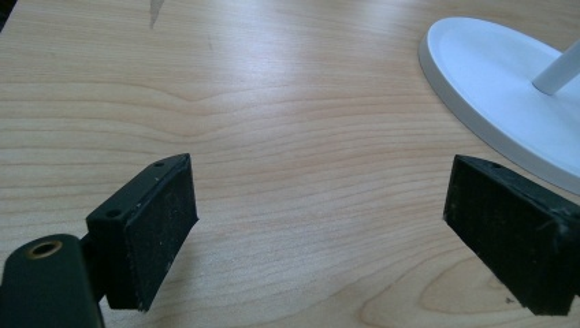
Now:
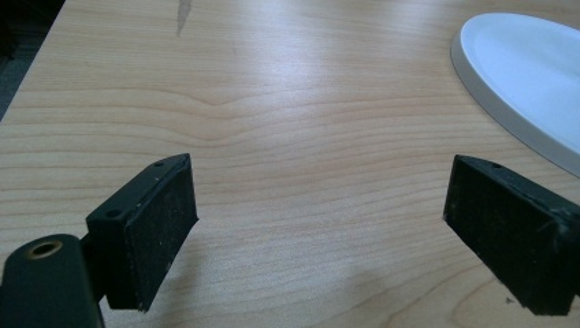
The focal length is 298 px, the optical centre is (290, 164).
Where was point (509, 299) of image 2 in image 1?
[469, 283]
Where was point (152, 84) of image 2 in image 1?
[125, 78]
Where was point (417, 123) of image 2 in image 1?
[388, 121]
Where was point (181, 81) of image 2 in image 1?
[156, 76]
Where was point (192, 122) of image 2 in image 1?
[168, 118]
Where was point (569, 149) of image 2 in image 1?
[520, 146]
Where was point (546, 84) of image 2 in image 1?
[502, 85]
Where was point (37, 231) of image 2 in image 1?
[5, 232]
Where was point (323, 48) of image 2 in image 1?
[298, 46]
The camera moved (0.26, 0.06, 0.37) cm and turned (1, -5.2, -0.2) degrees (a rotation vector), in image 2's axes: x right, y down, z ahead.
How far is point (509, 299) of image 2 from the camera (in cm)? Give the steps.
Match in image 1: (469, 283)
Lens distortion: small
Corrected for the turn = (469, 283) rotated by (-1, 5.2, 0.2) degrees = (509, 297)
Disparity in y = 297 − 299 = -2 px, too small to triangulate
Depth by eye ≈ 11.9 cm
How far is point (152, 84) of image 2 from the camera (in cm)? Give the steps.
Match in image 1: (125, 78)
Lens distortion: small
Corrected for the turn = (125, 78) rotated by (-1, 5.2, 0.2) degrees = (160, 87)
Disparity in x = 160 − 152 = 8 px, too small to triangulate
Depth by eye ≈ 16.4 cm
